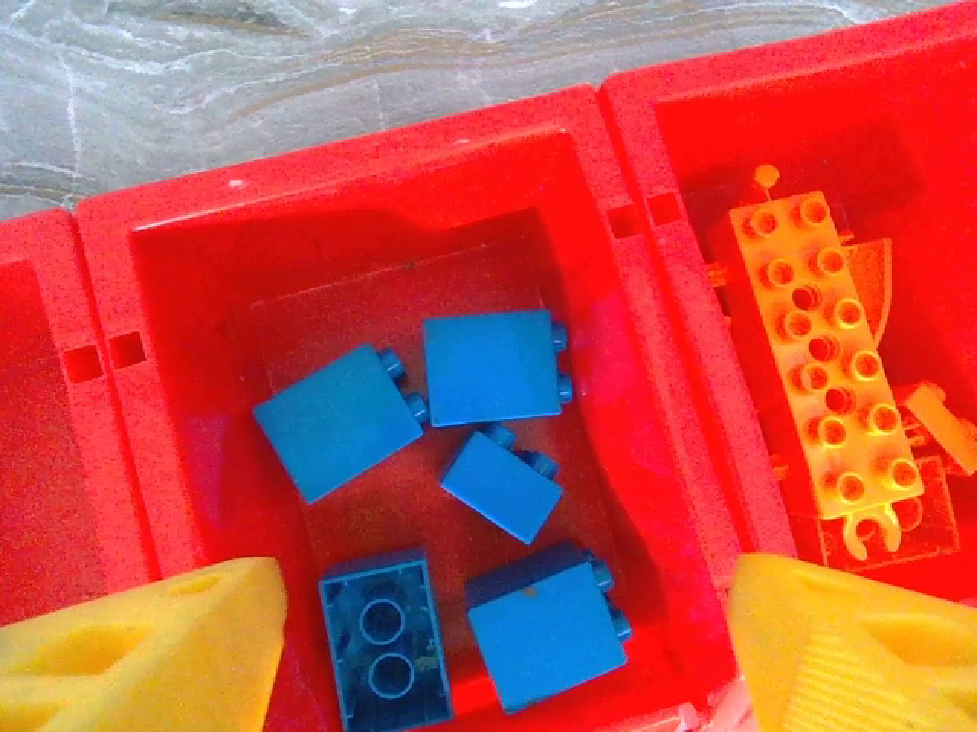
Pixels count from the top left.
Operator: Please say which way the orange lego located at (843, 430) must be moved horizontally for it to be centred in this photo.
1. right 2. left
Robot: 2
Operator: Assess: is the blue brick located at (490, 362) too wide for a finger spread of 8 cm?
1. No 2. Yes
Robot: 1
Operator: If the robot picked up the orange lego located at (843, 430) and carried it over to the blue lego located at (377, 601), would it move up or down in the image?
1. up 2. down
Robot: 2
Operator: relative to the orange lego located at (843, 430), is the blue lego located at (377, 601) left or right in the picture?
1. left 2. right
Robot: 1
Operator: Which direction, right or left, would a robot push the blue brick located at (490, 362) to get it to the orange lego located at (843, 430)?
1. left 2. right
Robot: 2
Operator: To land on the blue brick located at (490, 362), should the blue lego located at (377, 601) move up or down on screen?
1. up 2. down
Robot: 1
